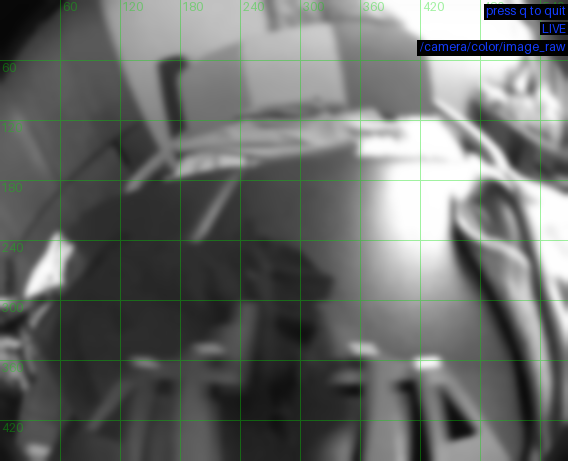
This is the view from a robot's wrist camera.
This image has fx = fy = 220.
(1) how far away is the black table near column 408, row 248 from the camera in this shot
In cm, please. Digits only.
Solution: 20.5
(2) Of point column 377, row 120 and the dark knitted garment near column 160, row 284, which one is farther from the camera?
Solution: point column 377, row 120
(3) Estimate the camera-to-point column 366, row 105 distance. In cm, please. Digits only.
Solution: 66.6
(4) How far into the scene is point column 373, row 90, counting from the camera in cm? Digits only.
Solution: 61.9
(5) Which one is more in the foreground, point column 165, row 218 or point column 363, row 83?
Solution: point column 165, row 218
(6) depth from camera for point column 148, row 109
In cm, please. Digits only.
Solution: 107.3
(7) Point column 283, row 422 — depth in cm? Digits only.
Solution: 11.9
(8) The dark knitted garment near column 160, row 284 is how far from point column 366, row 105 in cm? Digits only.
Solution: 87.6
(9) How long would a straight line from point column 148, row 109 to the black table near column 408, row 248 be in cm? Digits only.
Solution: 169.7
